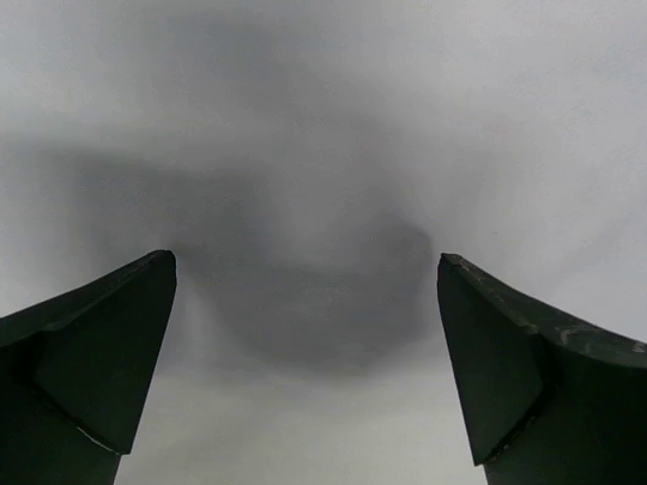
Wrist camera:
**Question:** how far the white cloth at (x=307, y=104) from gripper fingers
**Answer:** about 4.9 cm

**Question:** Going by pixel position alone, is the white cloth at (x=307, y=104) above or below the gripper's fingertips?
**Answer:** above

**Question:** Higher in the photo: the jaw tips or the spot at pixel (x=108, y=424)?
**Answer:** the jaw tips

